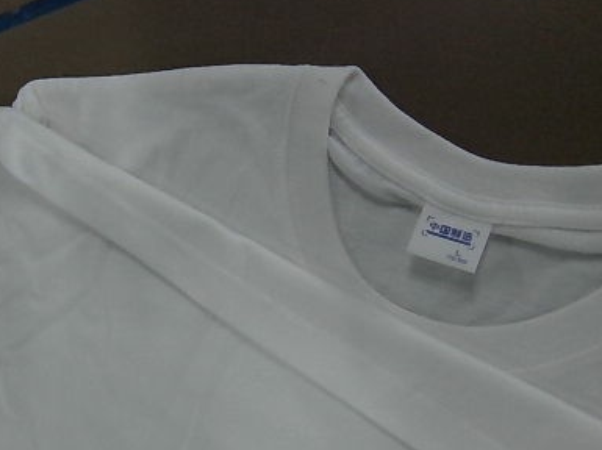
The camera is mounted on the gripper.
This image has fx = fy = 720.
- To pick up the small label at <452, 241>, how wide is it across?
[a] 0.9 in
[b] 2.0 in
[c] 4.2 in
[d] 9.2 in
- [a] 0.9 in
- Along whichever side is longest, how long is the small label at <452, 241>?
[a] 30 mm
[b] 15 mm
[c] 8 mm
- [a] 30 mm
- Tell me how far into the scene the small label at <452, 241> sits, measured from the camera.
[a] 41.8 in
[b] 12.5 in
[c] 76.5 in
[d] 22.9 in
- [b] 12.5 in
